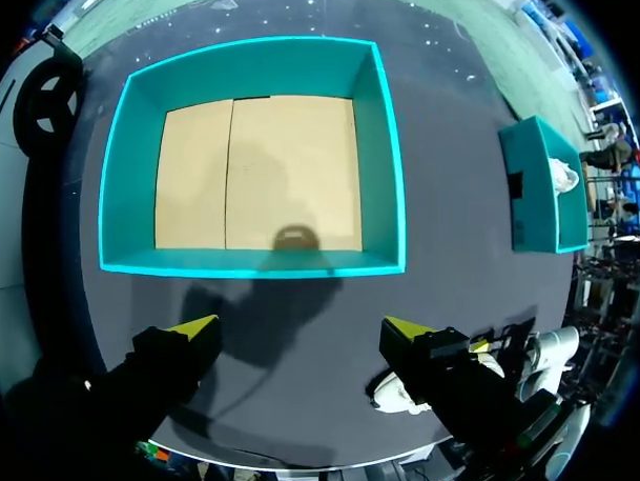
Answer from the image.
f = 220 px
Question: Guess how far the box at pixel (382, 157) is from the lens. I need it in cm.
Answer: 24.2 centimeters

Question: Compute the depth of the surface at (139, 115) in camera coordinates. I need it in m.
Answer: 0.223 meters

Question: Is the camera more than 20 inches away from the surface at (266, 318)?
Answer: no

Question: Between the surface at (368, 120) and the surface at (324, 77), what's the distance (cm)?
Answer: 10.7 centimeters

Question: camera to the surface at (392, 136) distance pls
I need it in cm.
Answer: 21.0 centimeters

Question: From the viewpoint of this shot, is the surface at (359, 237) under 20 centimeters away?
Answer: no

